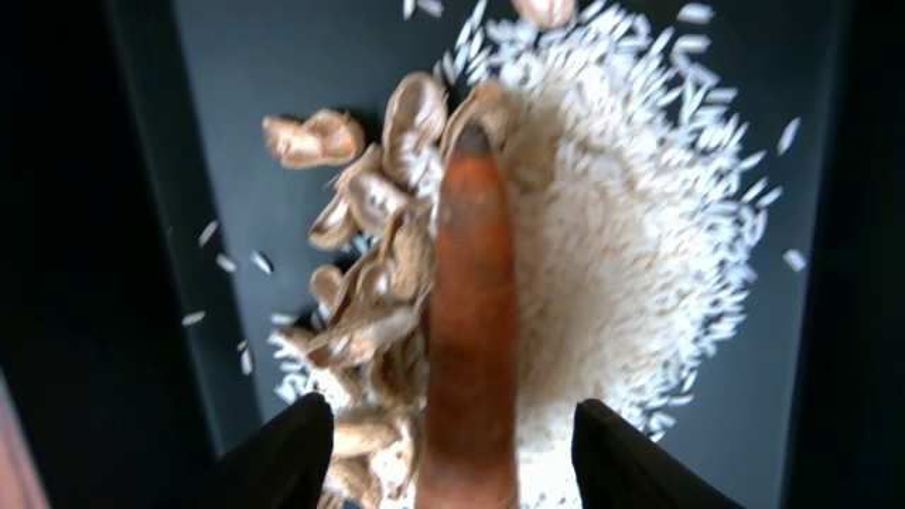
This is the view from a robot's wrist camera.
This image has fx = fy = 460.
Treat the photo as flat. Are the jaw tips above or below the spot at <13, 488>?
above

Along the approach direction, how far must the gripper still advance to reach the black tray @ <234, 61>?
4.8 cm

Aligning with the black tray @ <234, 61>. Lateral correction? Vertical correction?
5.2 cm to the left / 6.6 cm up

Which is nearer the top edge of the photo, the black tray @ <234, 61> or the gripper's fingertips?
the black tray @ <234, 61>

